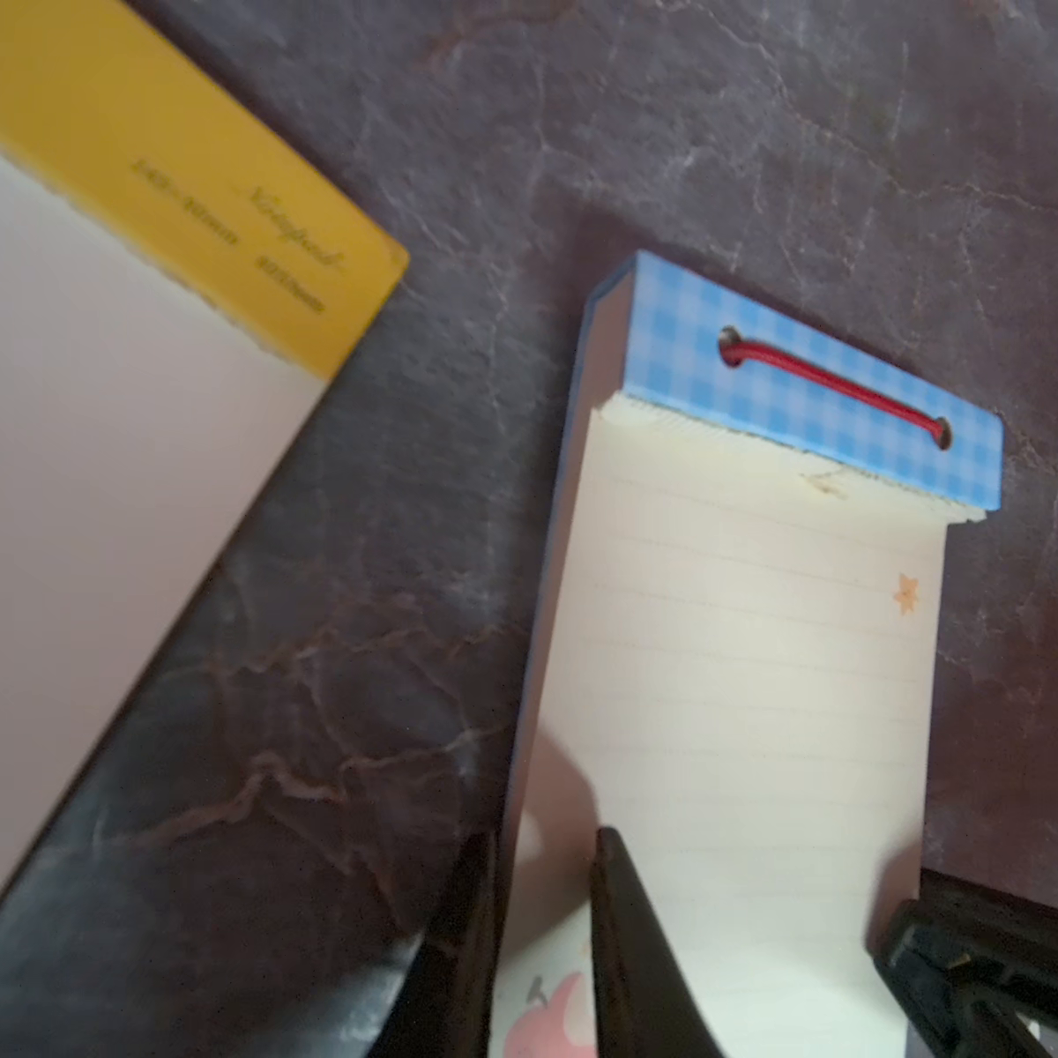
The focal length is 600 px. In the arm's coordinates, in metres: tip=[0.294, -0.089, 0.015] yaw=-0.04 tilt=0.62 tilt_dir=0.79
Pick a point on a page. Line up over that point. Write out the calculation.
Page: at (735, 707)
Going straight down, the gripper lands at: (544, 861)
Error right in the picture ≈ 0.034 m
Error up in the picture ≈ 0.020 m
Picture right, in the arm's axes = (cos(yaw), sin(yaw)) = (cos(-0.04), sin(-0.04)) = (0.999, -0.040)
Picture up, in the arm's axes = (-sin(yaw), cos(yaw)) = (0.040, 0.999)
Move = error right × picture right + error up × picture up = 0.034 × (0.999, -0.040) + 0.020 × (0.040, 0.999) = (0.035, 0.019) m
Target = tip + move = (0.294, -0.089) + (0.035, 0.019) = (0.329, -0.070) m
Length of the move = √(0.035² + 0.019²) = 0.040 m
Lined up before the move (within 0.02 m)? 0.040 ≥ 0.02, so no
